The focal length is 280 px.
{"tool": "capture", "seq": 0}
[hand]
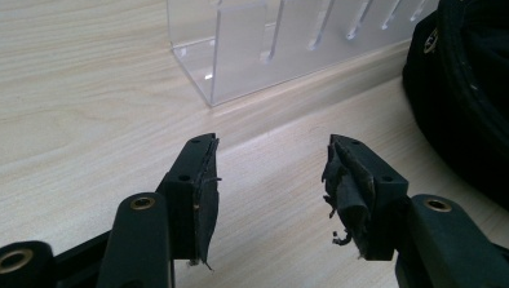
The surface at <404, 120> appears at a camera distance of 20.9 centimeters.
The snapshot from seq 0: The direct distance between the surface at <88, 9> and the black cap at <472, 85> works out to 27.3 centimeters.
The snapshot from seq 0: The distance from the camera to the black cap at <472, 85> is 16.2 centimeters.
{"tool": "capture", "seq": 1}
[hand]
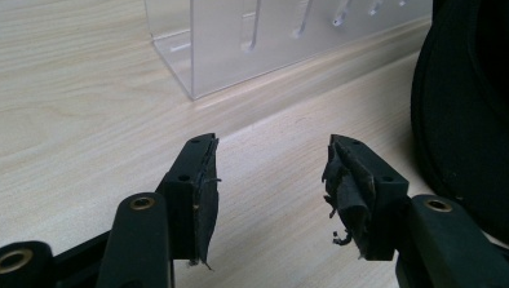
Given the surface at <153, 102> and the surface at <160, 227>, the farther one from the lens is the surface at <153, 102>.
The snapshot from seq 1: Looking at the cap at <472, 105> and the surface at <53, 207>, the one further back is the cap at <472, 105>.
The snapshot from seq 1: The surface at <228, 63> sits 16.5 centimeters from the camera.
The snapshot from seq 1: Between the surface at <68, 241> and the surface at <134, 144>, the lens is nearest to the surface at <68, 241>.
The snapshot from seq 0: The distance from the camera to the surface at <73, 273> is 6.1 centimeters.
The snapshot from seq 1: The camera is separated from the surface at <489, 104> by 15.3 centimeters.
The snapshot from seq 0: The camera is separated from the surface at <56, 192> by 13.5 centimeters.
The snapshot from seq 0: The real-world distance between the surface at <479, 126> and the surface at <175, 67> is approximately 19.0 centimeters.
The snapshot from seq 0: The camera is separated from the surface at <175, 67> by 19.8 centimeters.
